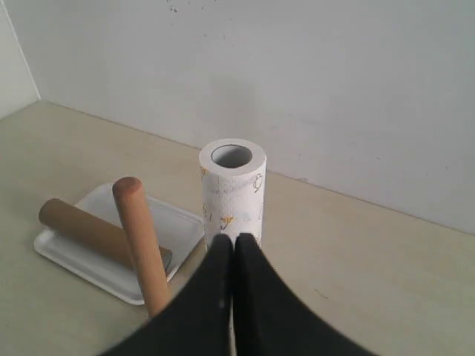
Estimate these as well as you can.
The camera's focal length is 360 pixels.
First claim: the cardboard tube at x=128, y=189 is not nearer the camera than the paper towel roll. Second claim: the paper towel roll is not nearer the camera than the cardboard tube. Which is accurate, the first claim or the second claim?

the second claim

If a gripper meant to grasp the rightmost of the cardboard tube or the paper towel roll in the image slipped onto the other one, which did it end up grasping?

the cardboard tube

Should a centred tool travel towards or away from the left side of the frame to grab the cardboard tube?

towards

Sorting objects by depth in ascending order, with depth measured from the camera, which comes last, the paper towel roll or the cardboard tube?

the paper towel roll

